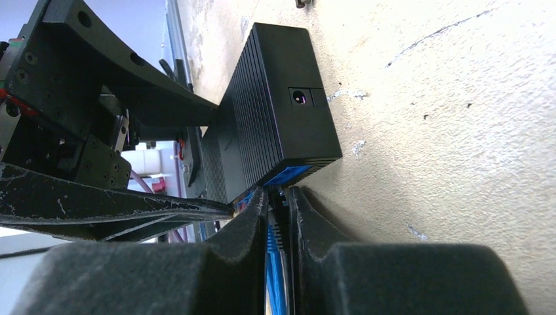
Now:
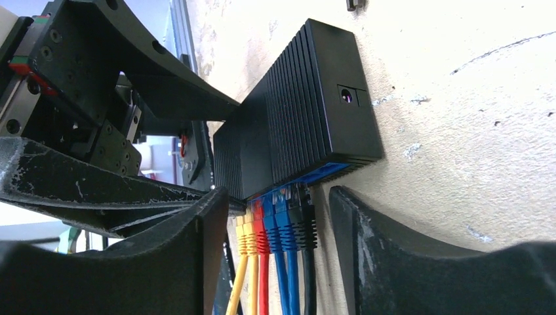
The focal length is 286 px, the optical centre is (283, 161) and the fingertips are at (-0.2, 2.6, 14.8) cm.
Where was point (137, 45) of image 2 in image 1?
[114, 59]
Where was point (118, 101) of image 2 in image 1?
[104, 113]
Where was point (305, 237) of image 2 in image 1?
[281, 239]
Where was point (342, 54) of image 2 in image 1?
[293, 55]
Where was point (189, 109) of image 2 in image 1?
[173, 116]
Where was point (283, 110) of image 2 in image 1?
[246, 116]
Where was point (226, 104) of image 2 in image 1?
[209, 109]
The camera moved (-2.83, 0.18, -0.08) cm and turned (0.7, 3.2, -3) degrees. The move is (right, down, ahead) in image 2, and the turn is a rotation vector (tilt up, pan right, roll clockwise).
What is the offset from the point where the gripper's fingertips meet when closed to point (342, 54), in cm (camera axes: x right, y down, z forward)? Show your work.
In image 1: (293, 55)
Lens distortion: small
With the camera's turn undone = (293, 55) rotated by (-0.7, -3.2, 3) degrees = (282, 59)
Disparity in x = 282 - 342 = -60 px
Pixels from centre = 282 - 283 = -1 px
Depth = (focal length * move right - pixels from centre * move ahead) / disparity = (286 * (-2.83) - (-1) * (-0.08)) / (-60) = (-809.38 - 0.08) / (-60) = -809.46 / (-60) = 13.5 cm
Right of the camera = (x - centre x) * depth / focal length = (342 - 283) * 13.5 / 286 = 2.8 cm
Down from the camera = (y - centre y) * depth / focal length = (54 - 161) * 13.5 / 286 = -5.1 cm
Offset = (right, down, depth) - fingertips = (2.8, -5.1, 13.5) - (-0.2, 2.6, 14.8) = (3.0, -7.7, -1.3) cm
Would the fingertips close on that exact spot? no
